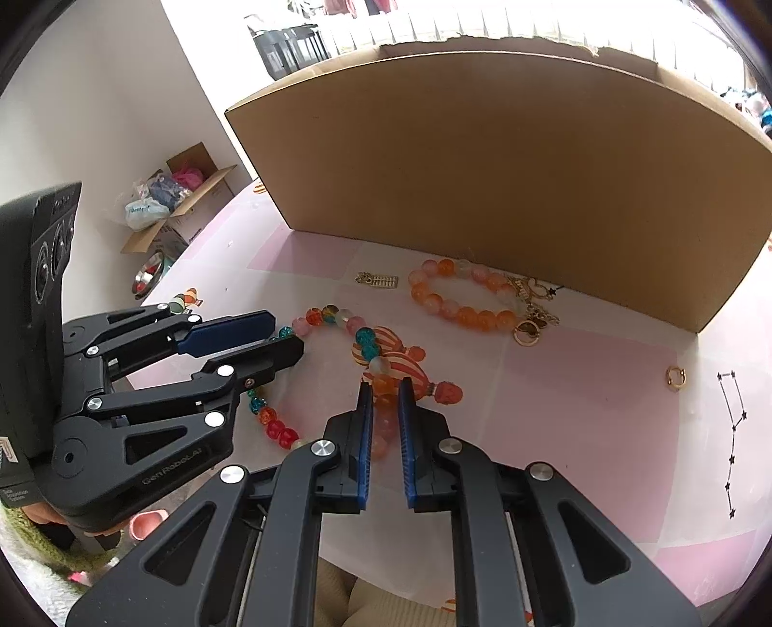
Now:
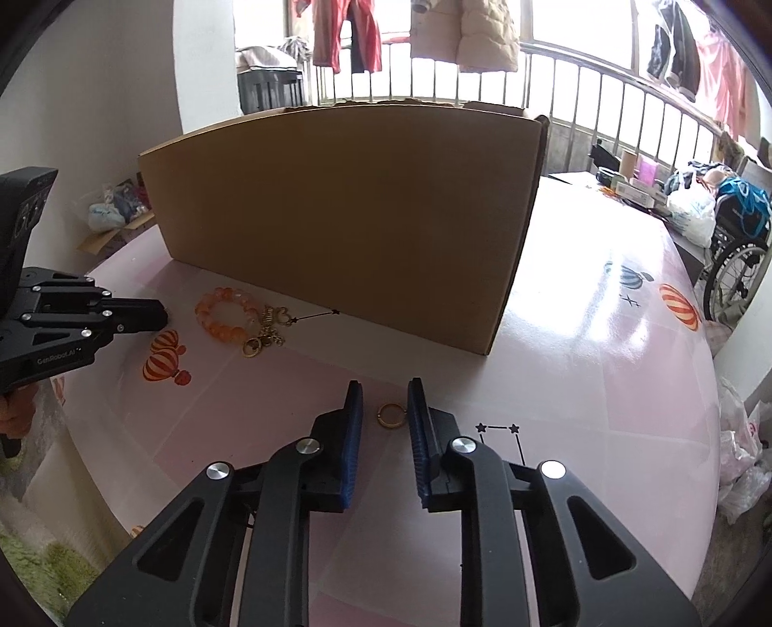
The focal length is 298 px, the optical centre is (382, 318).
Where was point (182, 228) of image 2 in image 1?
[338, 189]
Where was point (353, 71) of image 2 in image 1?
[370, 14]
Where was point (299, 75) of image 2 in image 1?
[315, 27]
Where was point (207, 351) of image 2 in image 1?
[465, 348]
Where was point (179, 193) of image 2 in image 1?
[345, 140]
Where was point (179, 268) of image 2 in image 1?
[322, 242]
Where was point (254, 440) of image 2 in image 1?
[585, 440]
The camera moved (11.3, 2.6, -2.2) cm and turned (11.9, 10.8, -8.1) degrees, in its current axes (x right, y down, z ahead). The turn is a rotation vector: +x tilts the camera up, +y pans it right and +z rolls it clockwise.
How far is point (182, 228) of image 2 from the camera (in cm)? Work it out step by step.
In image 1: (338, 189)
Lens distortion: too large to triangulate
Estimated depth ≈ 19.2 cm
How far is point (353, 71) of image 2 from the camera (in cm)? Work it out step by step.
In image 1: (370, 14)
Lens distortion: too large to triangulate
Estimated depth ≈ 132.0 cm
